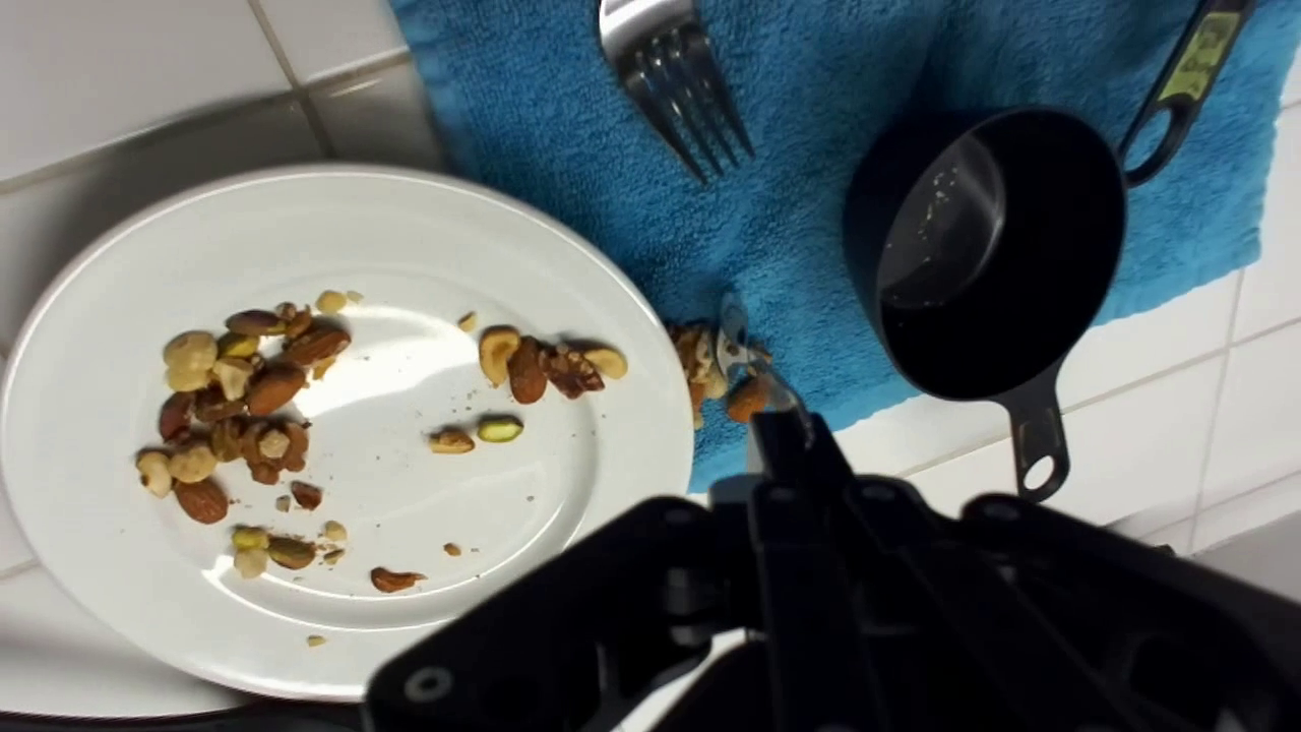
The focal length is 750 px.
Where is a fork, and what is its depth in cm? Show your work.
Pixel: (653, 32)
Opposite edges: (633, 100), (718, 65)
Size in pixels = √((718 - 633)² + (100 - 65)²) = 92 px
Actual size ≈ 2.7 cm
Depth = focal length × actual size / size in pixels = 750 × 2.7 / 92 = 22.0 cm
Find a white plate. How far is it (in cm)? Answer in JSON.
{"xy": [409, 237], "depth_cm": 21.7}
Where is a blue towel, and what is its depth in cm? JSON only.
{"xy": [828, 62], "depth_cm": 23.8}
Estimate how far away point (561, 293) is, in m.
0.234
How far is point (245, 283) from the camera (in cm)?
21.5
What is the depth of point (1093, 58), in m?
0.258
